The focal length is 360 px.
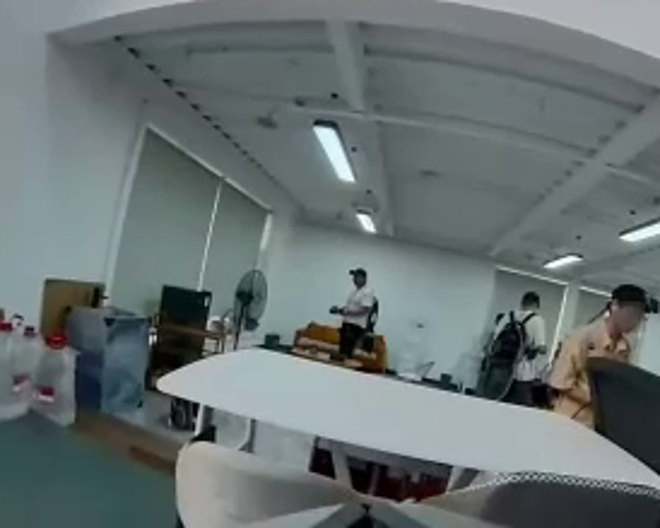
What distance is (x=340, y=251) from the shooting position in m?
6.207

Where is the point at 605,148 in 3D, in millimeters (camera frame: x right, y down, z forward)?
(2086, -977, 2379)

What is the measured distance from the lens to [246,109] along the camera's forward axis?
365.4 cm

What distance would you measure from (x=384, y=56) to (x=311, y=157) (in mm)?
2343

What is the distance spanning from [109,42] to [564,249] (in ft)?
19.921

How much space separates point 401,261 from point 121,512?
5.276m

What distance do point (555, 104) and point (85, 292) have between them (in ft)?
13.005

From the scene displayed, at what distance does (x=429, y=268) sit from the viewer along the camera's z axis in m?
5.806

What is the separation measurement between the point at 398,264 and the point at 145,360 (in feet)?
13.530

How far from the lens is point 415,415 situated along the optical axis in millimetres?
864

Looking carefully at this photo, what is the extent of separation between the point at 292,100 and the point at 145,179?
5.398ft

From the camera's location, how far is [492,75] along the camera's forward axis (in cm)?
223.5

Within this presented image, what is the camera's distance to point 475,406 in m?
1.083

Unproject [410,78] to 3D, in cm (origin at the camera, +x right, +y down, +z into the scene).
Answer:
(56.1, -137.0, 255.5)

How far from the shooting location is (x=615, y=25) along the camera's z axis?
1288mm

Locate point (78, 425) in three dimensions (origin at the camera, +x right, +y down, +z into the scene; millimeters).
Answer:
(-1722, 1013, 2064)

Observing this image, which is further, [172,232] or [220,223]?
[220,223]

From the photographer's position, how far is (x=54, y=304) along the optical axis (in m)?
2.585

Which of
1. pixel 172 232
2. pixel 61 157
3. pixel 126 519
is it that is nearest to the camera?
pixel 126 519

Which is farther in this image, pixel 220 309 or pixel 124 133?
pixel 220 309

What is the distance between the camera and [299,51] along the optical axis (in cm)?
254.9

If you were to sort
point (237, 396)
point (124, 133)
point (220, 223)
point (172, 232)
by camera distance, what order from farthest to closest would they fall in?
point (220, 223) > point (172, 232) > point (124, 133) > point (237, 396)

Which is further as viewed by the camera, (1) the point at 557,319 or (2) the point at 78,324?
(1) the point at 557,319
